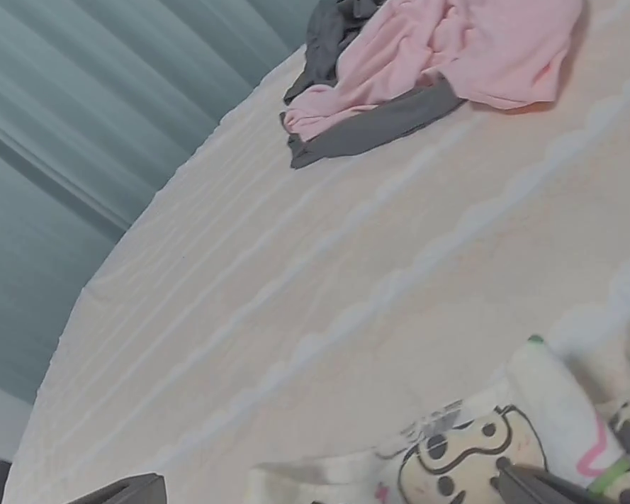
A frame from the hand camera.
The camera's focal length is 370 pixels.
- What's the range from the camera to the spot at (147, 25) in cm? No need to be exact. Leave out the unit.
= 118
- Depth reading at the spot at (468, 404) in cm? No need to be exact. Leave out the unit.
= 11
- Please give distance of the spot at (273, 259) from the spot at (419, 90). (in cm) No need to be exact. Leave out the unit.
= 17
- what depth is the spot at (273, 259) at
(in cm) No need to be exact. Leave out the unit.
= 29
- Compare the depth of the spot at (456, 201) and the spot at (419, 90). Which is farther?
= spot at (419, 90)
